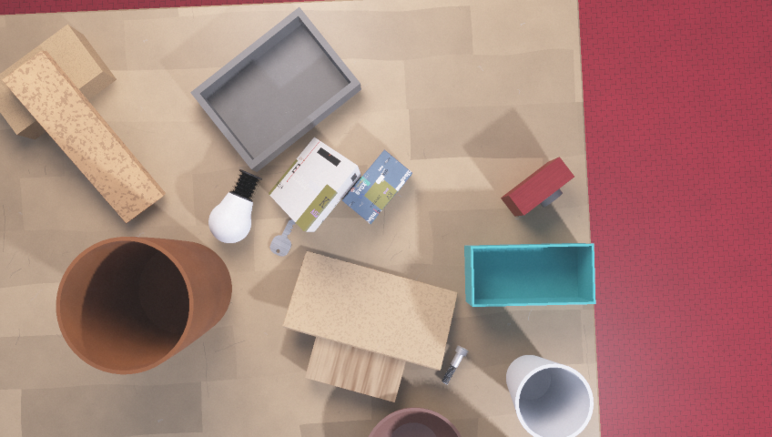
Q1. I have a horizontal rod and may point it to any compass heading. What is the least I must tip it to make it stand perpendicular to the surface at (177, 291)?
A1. 90°

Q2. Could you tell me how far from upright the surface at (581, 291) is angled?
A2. 2°

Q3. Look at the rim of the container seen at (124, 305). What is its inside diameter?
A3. 103 mm

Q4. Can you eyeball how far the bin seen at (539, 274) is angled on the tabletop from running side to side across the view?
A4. 1°

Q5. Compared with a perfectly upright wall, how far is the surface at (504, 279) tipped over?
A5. 90°

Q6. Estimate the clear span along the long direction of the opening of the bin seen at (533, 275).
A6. 114 mm

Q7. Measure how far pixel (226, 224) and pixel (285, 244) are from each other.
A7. 68 mm

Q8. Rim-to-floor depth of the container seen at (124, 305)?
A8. 165 mm

